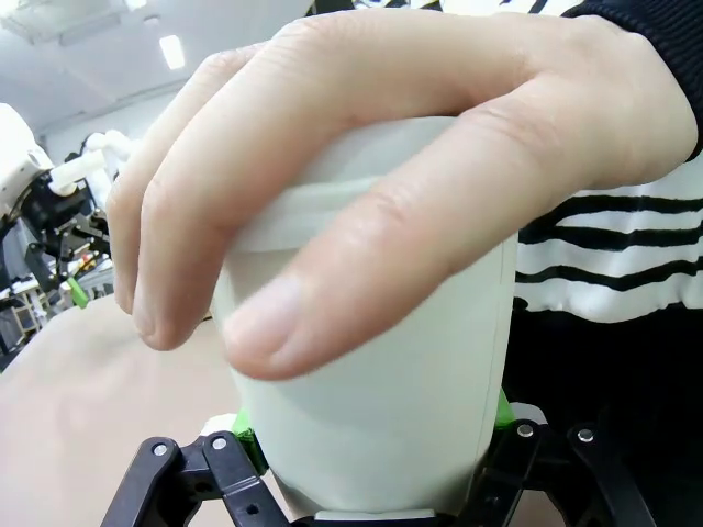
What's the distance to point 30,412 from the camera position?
I'd say 35.0 cm.
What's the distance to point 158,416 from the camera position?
I'd say 32.3 cm.
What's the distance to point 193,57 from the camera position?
I'd say 442.5 cm.
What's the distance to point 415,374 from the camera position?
I'd say 7.4 cm.
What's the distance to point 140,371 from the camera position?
I'd say 41.3 cm.
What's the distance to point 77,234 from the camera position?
I'd say 43.0 cm.
